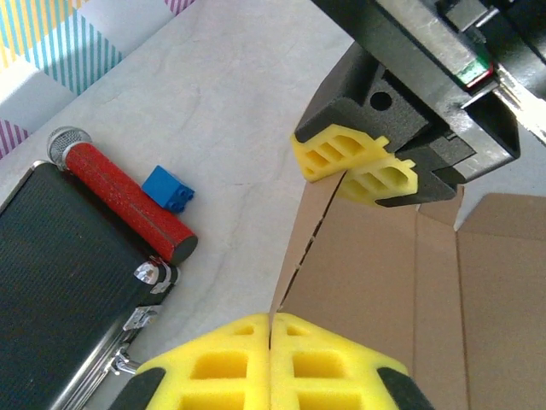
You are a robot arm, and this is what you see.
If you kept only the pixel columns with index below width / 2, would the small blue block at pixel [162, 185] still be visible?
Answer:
yes
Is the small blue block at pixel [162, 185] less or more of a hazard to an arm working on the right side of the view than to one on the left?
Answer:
less
